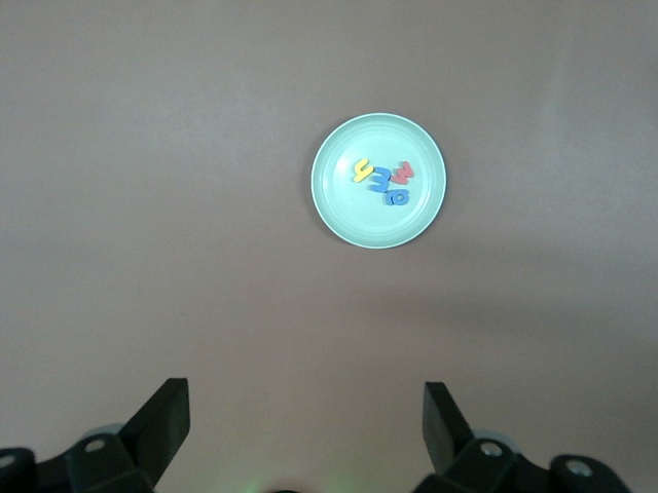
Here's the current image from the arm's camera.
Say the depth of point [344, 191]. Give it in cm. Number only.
61.9
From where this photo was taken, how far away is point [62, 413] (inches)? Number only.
27.9
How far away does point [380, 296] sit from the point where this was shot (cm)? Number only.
65.0
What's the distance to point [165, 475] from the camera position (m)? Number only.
0.722
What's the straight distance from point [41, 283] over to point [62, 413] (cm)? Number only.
23.9
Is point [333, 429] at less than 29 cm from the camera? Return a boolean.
false
